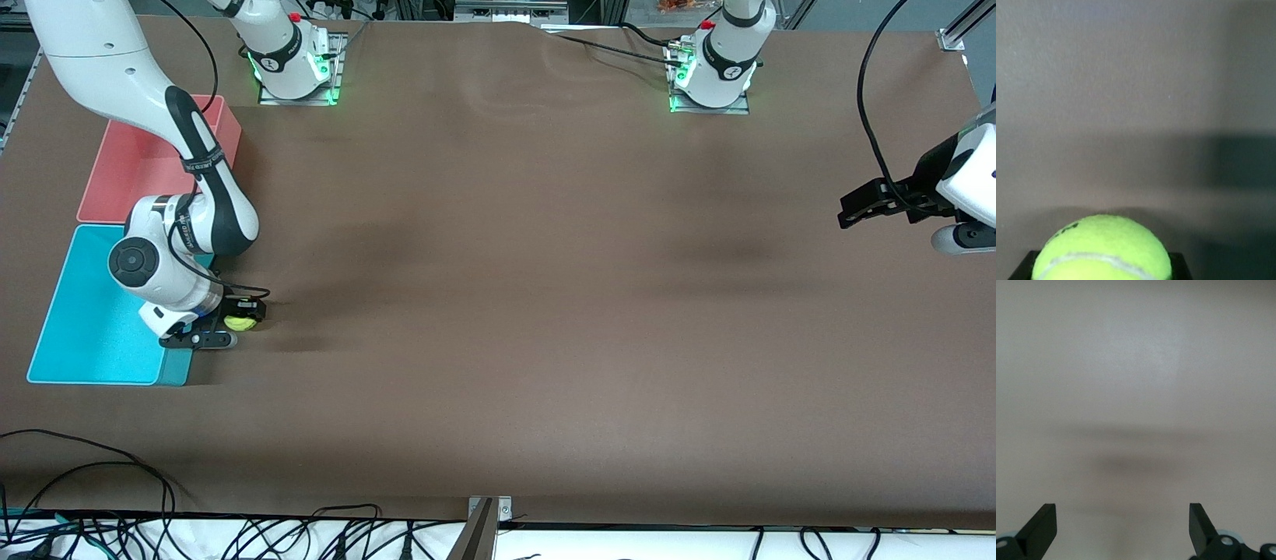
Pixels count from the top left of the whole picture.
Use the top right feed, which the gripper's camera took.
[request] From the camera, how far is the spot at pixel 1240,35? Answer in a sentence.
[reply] I'd estimate 16.3 centimeters.
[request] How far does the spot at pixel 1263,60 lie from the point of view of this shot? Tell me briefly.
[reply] Estimated at 16.5 centimeters.
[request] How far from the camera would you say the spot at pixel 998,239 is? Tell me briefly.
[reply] Roughly 16.3 centimeters.
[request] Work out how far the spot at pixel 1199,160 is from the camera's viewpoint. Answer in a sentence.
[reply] It's 16.8 centimeters away.
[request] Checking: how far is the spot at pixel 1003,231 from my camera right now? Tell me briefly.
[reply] 16.3 centimeters from the camera.
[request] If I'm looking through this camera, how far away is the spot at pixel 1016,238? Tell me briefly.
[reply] Roughly 16.4 centimeters from the viewpoint.
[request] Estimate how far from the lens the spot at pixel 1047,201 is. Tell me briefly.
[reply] 16.3 centimeters.
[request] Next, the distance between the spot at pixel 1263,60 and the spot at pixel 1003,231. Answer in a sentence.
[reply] I'd say 16.4 centimeters.
